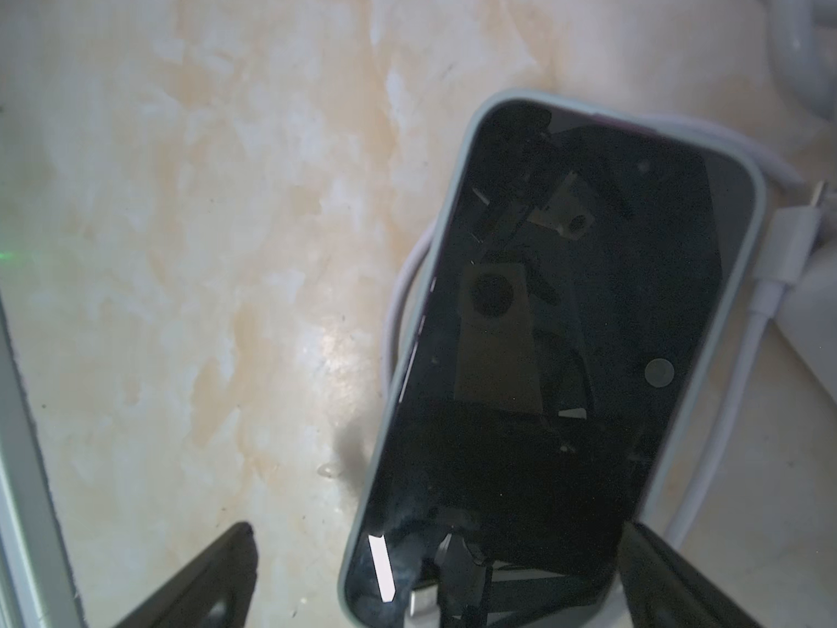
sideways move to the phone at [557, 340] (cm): right 3.0
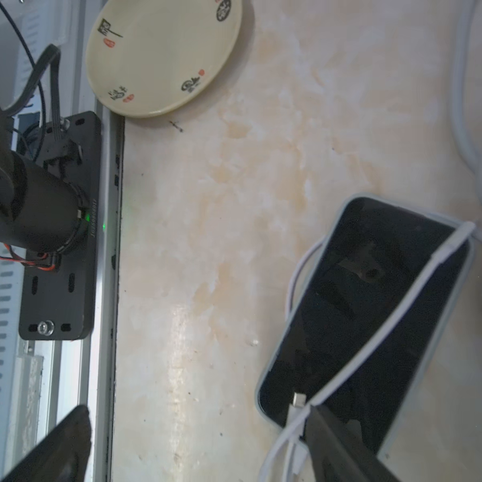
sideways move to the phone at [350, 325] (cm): right 9.1
